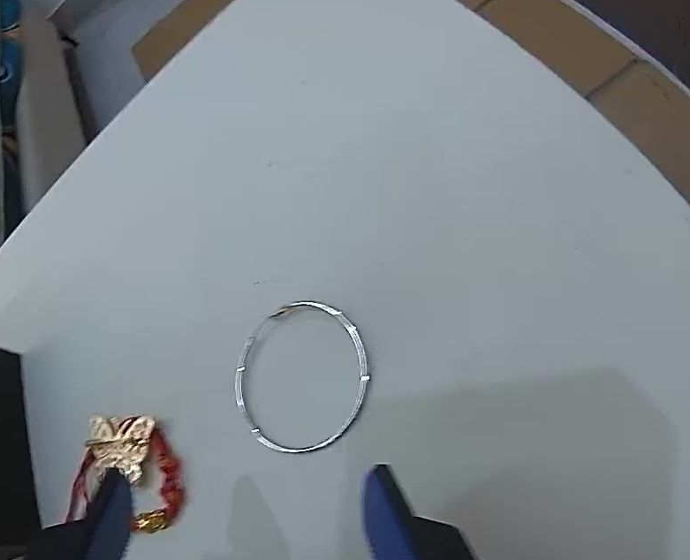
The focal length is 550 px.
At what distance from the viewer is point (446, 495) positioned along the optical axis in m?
0.15

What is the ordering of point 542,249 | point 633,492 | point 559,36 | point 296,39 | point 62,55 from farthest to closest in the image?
point 62,55
point 559,36
point 296,39
point 542,249
point 633,492

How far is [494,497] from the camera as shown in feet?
0.46

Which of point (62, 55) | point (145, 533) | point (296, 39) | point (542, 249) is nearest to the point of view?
point (542, 249)

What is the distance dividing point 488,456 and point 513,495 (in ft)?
0.04

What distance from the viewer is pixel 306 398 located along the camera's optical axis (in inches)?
7.03

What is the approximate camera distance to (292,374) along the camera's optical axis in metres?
0.18

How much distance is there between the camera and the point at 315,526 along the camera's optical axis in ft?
0.53

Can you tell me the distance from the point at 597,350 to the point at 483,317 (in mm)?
36

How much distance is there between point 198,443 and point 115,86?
4.132ft

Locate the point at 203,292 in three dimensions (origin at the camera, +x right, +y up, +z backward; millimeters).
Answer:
(-57, -5, -217)

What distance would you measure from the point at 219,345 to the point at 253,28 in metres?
0.17

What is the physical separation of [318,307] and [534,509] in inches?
3.81

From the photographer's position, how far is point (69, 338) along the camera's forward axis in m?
0.25

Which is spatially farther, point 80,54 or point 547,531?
point 80,54

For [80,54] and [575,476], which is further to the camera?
[80,54]

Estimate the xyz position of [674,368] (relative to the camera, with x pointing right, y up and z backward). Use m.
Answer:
(0.091, -0.021, -0.127)

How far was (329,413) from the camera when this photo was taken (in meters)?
0.17

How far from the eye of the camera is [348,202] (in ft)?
0.65

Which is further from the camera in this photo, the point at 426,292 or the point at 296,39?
the point at 296,39

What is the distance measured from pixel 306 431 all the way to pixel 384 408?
29 mm

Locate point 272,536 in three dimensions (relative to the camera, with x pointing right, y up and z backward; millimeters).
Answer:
(-22, -85, -165)

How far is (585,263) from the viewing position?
0.490ft
